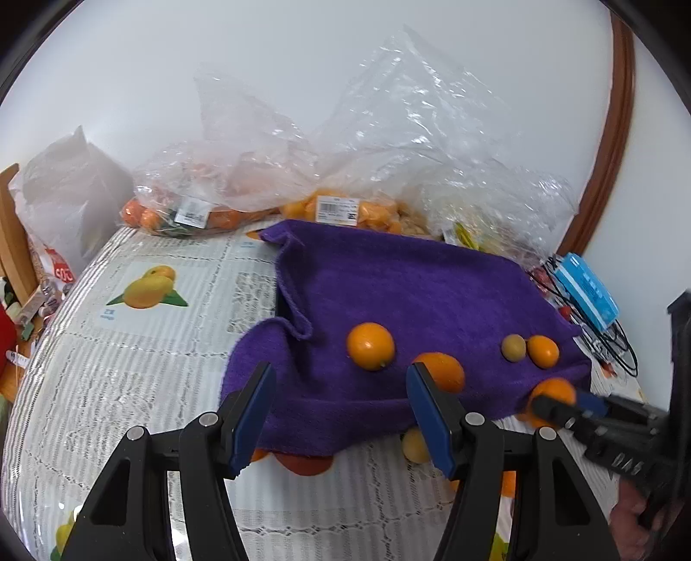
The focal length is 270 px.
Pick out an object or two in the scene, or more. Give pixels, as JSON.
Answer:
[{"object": "blue box", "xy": [587, 293]}]

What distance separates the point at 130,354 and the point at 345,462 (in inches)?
6.90

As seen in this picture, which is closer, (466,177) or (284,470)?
(284,470)

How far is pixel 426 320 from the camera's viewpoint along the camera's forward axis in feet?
0.813

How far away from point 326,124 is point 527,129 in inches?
17.14

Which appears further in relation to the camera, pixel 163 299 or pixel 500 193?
pixel 500 193

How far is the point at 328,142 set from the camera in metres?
0.224

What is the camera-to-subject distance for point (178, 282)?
221 millimetres

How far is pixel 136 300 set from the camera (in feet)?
0.628

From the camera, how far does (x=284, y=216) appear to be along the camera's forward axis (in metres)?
0.344

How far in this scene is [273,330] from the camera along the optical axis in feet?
0.515

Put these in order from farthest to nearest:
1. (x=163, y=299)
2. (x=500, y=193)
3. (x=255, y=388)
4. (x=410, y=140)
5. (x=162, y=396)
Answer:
(x=500, y=193) > (x=163, y=299) > (x=410, y=140) > (x=162, y=396) > (x=255, y=388)

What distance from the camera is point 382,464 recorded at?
144 millimetres

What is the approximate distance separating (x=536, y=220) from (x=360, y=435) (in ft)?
1.150

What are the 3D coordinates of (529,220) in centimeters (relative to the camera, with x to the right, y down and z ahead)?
(25.8, -10.8, 28.4)

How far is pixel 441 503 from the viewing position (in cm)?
12.4

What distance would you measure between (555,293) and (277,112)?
45.3cm

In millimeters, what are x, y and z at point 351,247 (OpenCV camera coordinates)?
(11, -57, 290)
